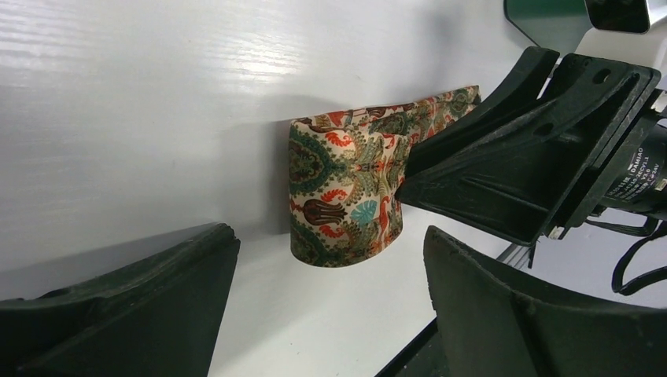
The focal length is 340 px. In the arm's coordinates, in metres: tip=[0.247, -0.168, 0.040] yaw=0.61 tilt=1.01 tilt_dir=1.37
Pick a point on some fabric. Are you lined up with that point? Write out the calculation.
Fabric: at (351, 144)
Going straight down, the gripper lands at: (313, 225)
Gap right in the image ≈ 0.012 m
Gap up in the image ≈ 0.037 m
Image right, in the arm's axes = (cos(yaw), sin(yaw)) = (cos(0.61), sin(0.61)) = (0.820, 0.573)
Image up, in the arm's axes = (-sin(yaw), cos(yaw)) = (-0.573, 0.820)
Move = gap right × image right + gap up × image up = 0.012 × (0.820, 0.573) + 0.037 × (-0.573, 0.820) = (-0.011, 0.037) m
Target = tip + move = (0.247, -0.168) + (-0.011, 0.037) = (0.236, -0.131) m
Distance to move = √((-0.011)² + 0.037²) = 0.039 m
Lined up (within 0.02 m)? 0.039 ≥ 0.02, so no
